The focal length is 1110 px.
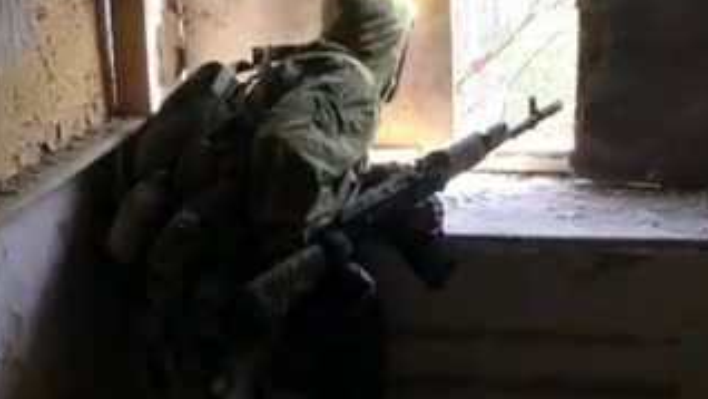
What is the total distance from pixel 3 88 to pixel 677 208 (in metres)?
1.30

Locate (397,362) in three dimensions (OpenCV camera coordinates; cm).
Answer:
(9, 33, 224)

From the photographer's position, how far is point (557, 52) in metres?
3.07

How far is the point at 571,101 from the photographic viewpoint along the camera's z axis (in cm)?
279

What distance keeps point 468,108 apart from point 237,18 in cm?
63

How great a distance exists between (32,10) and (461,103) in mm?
1217

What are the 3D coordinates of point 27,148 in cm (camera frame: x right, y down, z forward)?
(-51, -8, 179)

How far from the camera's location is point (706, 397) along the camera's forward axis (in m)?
2.15

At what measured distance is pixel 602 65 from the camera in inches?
91.5

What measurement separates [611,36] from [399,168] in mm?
572

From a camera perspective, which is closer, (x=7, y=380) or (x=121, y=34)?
(x=7, y=380)

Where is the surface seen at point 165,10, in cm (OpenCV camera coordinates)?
(-41, -41, 243)

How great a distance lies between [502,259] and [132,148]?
73 cm

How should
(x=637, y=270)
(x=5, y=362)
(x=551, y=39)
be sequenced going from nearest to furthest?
(x=5, y=362) → (x=637, y=270) → (x=551, y=39)

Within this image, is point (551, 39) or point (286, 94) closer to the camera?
point (286, 94)

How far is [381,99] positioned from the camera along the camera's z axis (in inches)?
86.2

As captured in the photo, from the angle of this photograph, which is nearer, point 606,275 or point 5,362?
point 5,362

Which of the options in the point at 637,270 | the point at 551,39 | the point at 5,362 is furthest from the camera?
the point at 551,39

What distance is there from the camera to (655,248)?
2.07 m

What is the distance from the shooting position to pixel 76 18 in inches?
77.3

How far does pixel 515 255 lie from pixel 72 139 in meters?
0.84

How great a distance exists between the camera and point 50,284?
1890mm

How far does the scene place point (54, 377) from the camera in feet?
6.28
